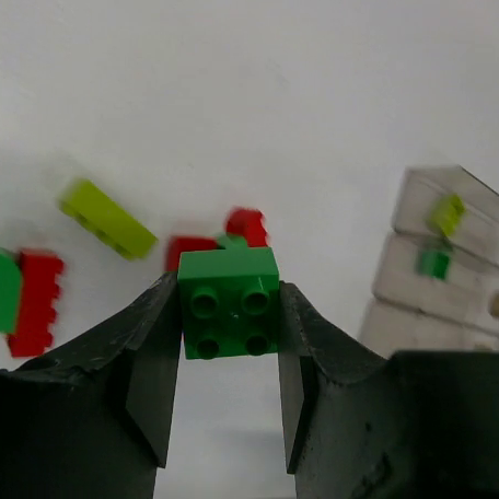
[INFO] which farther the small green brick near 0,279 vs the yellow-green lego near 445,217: The yellow-green lego.
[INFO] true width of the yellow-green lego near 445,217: 3.6 cm.
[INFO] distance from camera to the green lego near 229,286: 13.4 cm.
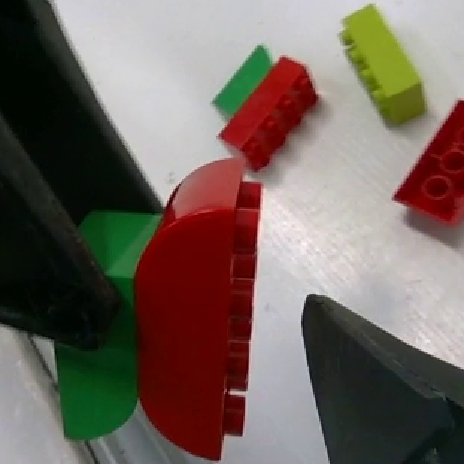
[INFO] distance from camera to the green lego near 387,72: 31.5 cm.
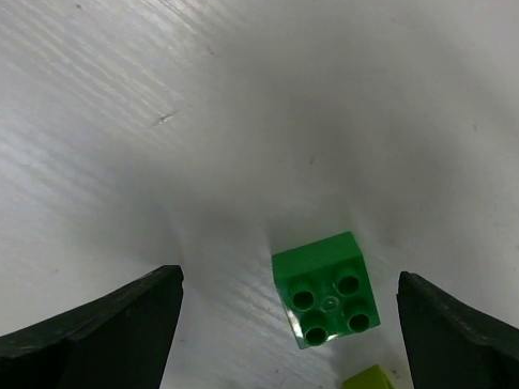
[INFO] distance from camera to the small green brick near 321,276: 14.4 cm.
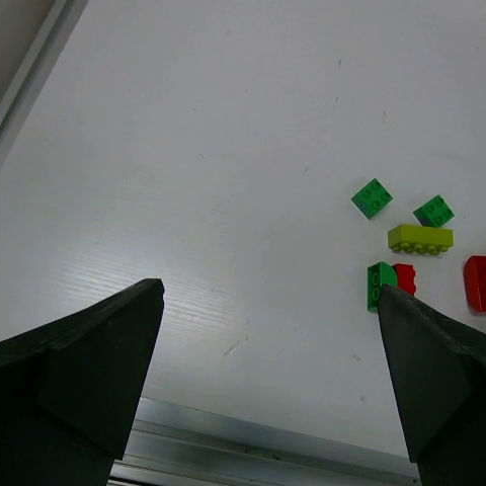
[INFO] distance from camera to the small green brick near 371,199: 43.8 cm.
